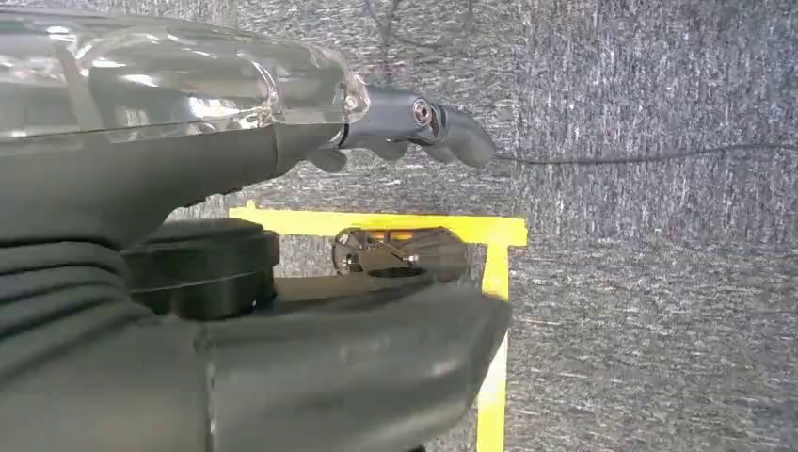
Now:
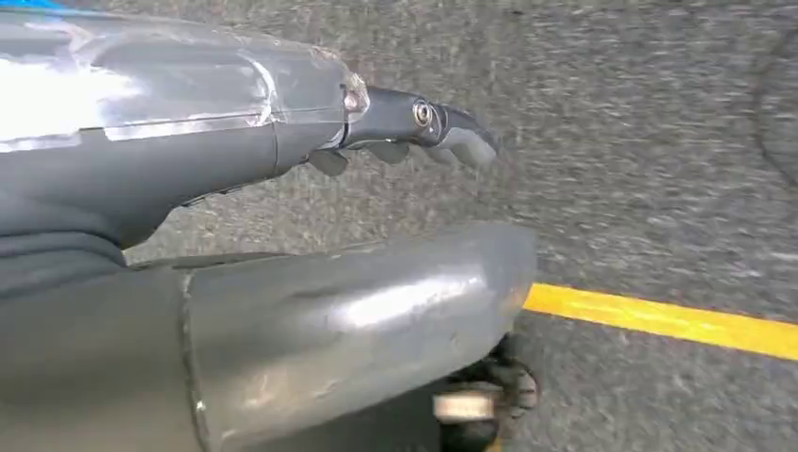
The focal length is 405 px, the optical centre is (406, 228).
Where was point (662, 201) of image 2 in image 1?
[567, 164]
